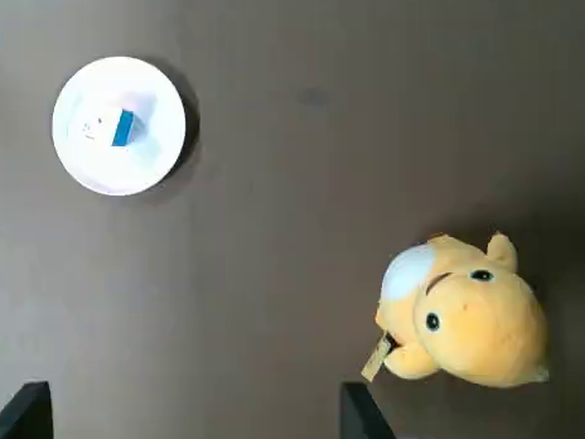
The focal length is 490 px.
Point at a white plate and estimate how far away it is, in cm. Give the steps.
Pixel: (109, 170)
Edges: (119, 57), (119, 194)
Apparent size = 194 - 57 = 137 px
Actual size ~ 18.4 cm
Depth = focal length * actual size / apparent size = 490 * 18.4 / 137 = 65.8 cm
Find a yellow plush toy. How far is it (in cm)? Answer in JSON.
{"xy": [457, 313], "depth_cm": 42.9}
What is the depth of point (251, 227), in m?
0.655
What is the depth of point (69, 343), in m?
0.690
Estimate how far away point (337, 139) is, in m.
0.638
